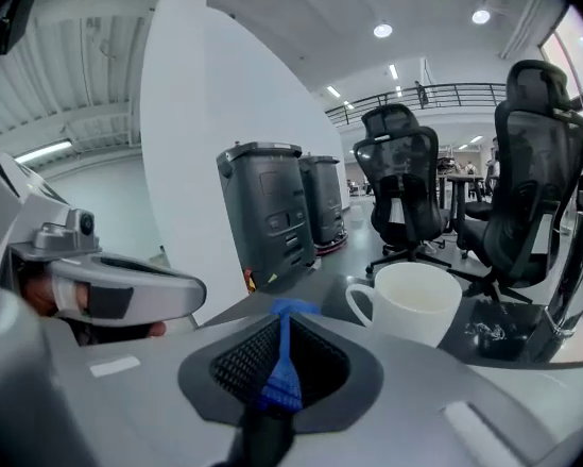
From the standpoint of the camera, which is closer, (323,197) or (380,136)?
(380,136)

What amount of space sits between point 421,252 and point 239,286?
1.377 metres

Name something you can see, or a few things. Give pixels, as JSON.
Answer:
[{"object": "mug", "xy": [416, 301]}]

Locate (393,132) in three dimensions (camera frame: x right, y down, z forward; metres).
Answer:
(0.512, -0.506, 0.650)

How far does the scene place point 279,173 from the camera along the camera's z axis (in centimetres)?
96.5

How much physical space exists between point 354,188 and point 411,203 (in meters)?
5.747

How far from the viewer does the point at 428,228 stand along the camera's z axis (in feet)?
2.519

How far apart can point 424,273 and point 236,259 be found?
63.1 cm

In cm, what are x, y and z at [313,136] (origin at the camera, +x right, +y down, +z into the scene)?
(37.5, -160.7, 242.4)

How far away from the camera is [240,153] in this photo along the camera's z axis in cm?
79.4

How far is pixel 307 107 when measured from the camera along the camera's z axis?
229.4cm

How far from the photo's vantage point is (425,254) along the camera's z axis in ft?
3.482

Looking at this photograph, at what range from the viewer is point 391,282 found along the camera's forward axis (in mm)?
145

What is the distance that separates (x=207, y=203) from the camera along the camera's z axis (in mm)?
549

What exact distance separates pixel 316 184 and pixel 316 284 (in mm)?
1347

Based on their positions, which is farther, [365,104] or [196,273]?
[365,104]

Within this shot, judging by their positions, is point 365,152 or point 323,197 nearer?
point 365,152

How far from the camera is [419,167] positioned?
672 mm
